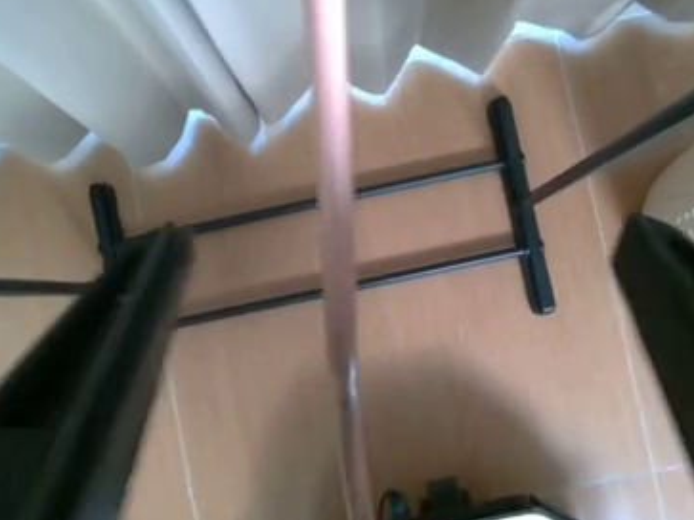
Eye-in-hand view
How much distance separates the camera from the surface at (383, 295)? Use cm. Looks like 116.3 centimetres.
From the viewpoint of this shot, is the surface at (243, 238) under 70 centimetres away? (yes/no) no
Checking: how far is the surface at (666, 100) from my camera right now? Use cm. It's 117.1 centimetres away.
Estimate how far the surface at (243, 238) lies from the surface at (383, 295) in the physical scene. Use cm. I get 28.2 centimetres.
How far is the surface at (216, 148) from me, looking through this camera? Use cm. The surface at (216, 148) sits about 119.9 centimetres away.
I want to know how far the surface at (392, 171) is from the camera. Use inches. I'd say 46.5 inches.
